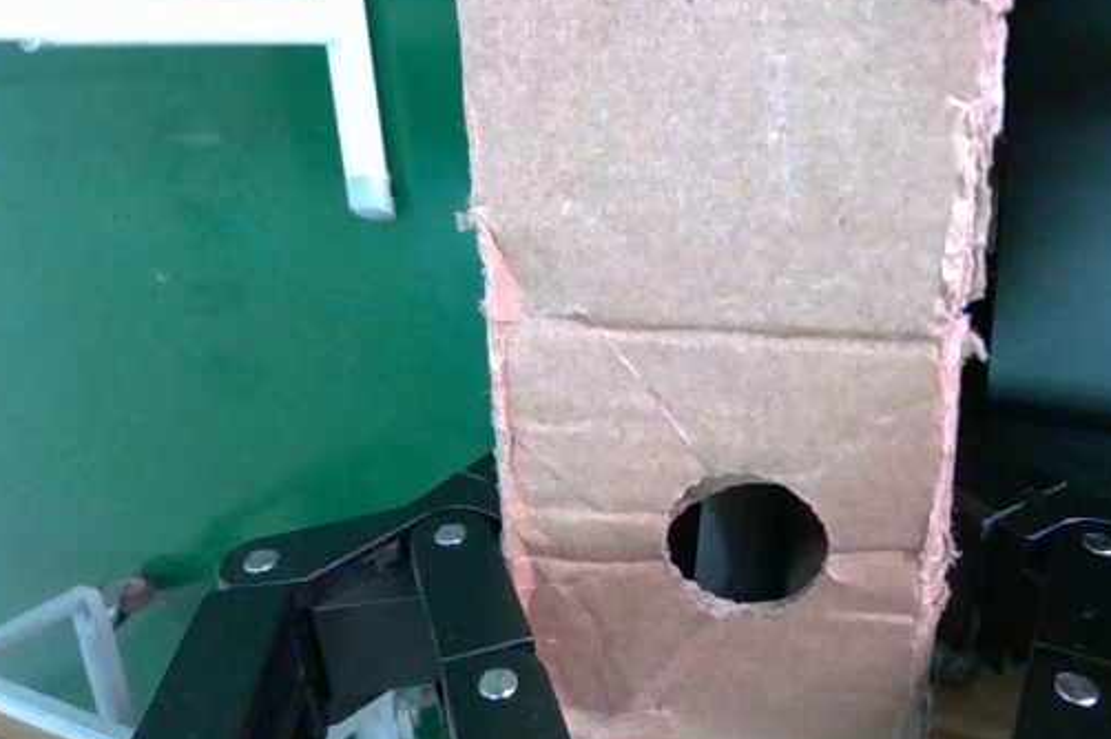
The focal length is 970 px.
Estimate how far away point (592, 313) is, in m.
0.11
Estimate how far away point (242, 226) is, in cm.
143.7
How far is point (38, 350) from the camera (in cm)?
179.4
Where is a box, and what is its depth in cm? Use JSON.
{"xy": [720, 175], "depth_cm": 10.3}
